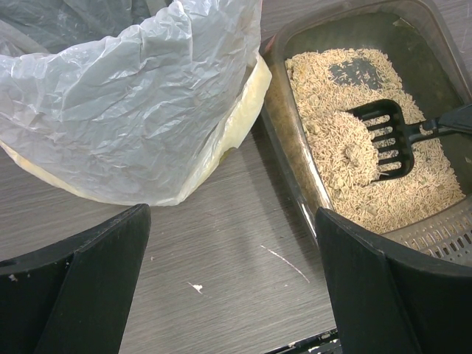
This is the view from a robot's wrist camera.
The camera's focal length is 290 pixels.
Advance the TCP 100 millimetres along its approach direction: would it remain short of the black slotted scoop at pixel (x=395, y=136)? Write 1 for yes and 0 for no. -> 1
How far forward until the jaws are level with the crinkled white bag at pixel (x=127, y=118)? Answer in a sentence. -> I'd say 42 millimetres.
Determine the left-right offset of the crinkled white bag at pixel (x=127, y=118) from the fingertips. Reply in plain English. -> Roughly 56 millimetres left for the crinkled white bag at pixel (x=127, y=118).
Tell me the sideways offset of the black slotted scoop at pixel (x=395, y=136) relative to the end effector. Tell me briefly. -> 200 millimetres right, more or less.
